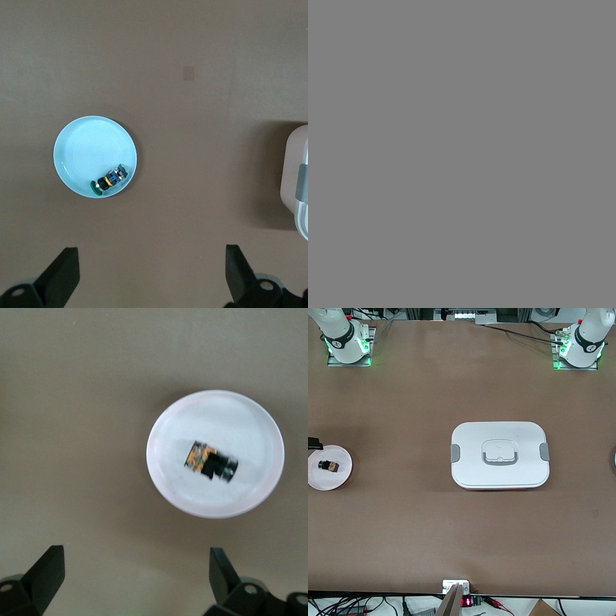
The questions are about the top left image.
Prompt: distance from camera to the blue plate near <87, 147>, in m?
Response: Measured from the camera, the blue plate near <87, 147> is 0.573 meters away.

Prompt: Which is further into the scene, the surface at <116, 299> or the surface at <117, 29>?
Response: In this photo, of the surface at <116, 299> and the surface at <117, 29>, the more distant one is the surface at <116, 299>.

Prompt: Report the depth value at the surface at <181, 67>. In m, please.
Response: The camera is separated from the surface at <181, 67> by 0.532 meters.

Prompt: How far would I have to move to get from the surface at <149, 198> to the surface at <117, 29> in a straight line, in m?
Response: A straight line from the surface at <149, 198> to the surface at <117, 29> would be 0.379 meters long.

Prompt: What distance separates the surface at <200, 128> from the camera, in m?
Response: From the viewpoint of this photo, the surface at <200, 128> is 0.550 meters away.

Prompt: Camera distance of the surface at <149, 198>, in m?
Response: The surface at <149, 198> appears at a camera distance of 0.585 meters.

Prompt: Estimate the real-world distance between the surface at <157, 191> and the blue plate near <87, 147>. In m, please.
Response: Straight-line distance, the surface at <157, 191> to the blue plate near <87, 147>: 0.188 meters.

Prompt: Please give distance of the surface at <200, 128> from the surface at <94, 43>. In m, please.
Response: A straight line from the surface at <200, 128> to the surface at <94, 43> would be 0.292 meters long.

